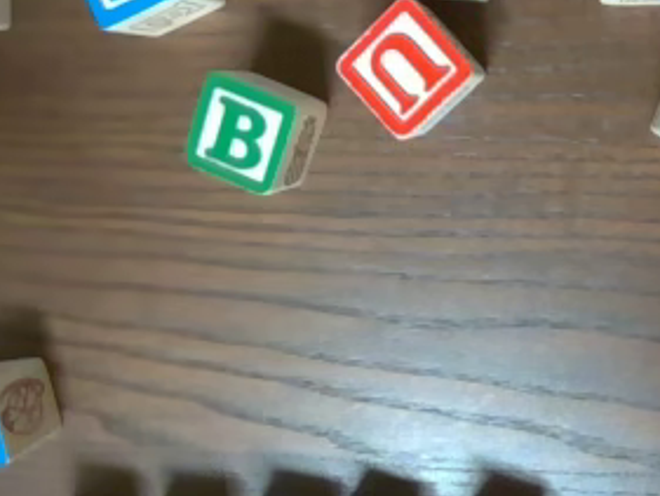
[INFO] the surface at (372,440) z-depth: 0.281 m
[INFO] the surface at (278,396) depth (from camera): 0.289 m
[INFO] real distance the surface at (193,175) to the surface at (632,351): 0.164 m
